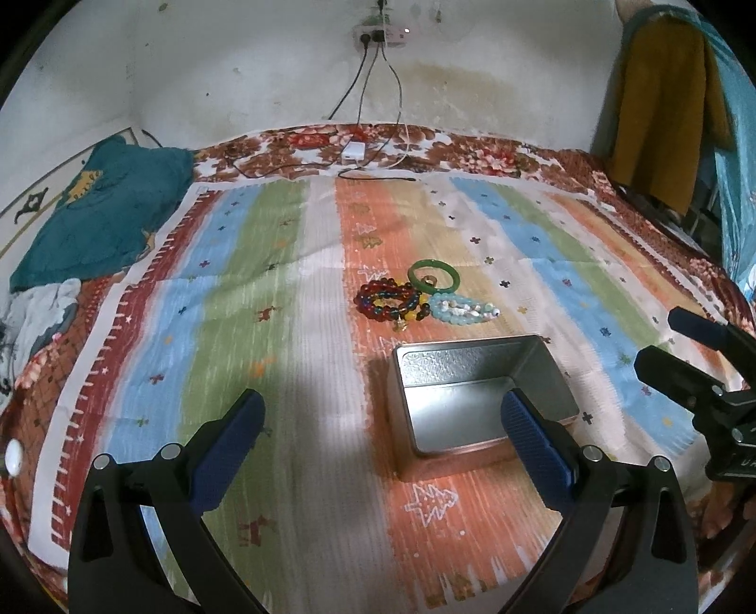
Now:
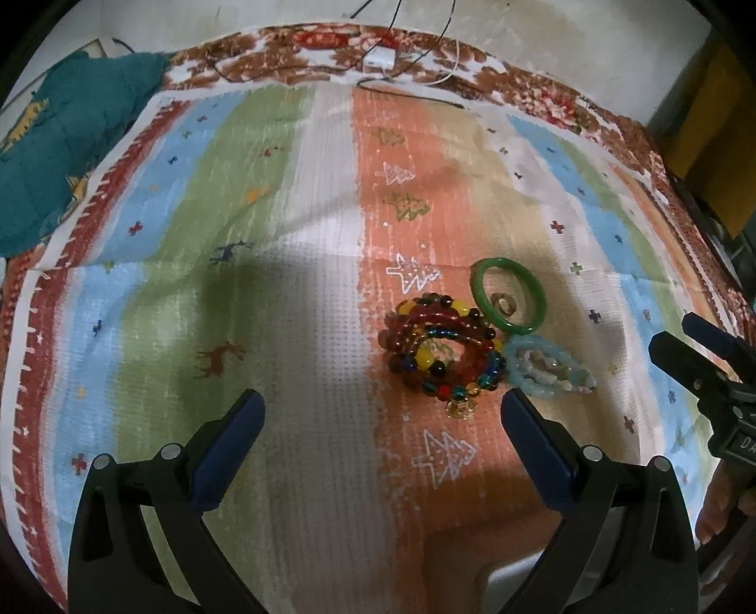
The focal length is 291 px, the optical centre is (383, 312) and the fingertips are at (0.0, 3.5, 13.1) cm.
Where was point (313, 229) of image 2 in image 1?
[317, 255]
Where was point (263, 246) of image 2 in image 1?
[290, 263]
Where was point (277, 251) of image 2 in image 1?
[298, 265]
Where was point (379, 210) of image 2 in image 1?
[352, 244]
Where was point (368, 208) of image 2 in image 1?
[346, 244]
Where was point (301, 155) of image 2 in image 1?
[306, 222]
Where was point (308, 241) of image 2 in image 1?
[315, 261]
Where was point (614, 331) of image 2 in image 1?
[524, 290]
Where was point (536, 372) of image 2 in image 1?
[451, 309]
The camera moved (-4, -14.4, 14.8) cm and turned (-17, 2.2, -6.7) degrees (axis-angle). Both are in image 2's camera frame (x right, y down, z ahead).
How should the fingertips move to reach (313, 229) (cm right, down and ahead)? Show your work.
In image 1: (317, 255)
Lens distortion: small
Corrected for the turn = (317, 255) rotated by (17, -2.2, 6.7) degrees = (310, 146)
Shift in y = 146 - 229 = -83 px
Pixels from centre = 146 - 312 = -166 px
Depth = (focal length × move down - pixels from centre × move ahead) / shift = (291 × (-14.4) - (-166) × 14.8) / (-83) = (-4190.4 - (-2456.8)) / (-83) = -1733.6 / (-83) = 20.9 cm
Right of the camera ≈ -5.3 cm
Down from the camera ≈ -6.2 cm
Offset = (right, down, depth) - fingertips = (-5.3, -6.2, 20.9) - (0.0, 3.5, 13.1) = (-5.3, -9.7, 7.8) cm
Would the fingertips close on that exact spot? no
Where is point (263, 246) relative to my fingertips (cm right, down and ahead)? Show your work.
In image 1: (290, 263)
Lens distortion: small
Corrected for the turn = (290, 263) rotated by (17, -2.2, 6.7) degrees = (279, 152)
Shift in y = 152 - 246 = -94 px
Pixels from centre = 152 - 312 = -160 px
Depth = (focal length × move down - pixels from centre × move ahead) / shift = (291 × (-14.4) - (-160) × 14.8) / (-94) = (-4190.4 - (-2368)) / (-94) = -1822.4 / (-94) = 19.4 cm
Right of the camera ≈ -8.7 cm
Down from the camera ≈ -4.8 cm
Offset = (right, down, depth) - fingertips = (-8.7, -4.8, 19.4) - (0.0, 3.5, 13.1) = (-8.7, -8.3, 6.3) cm
Would the fingertips close on that exact spot? no
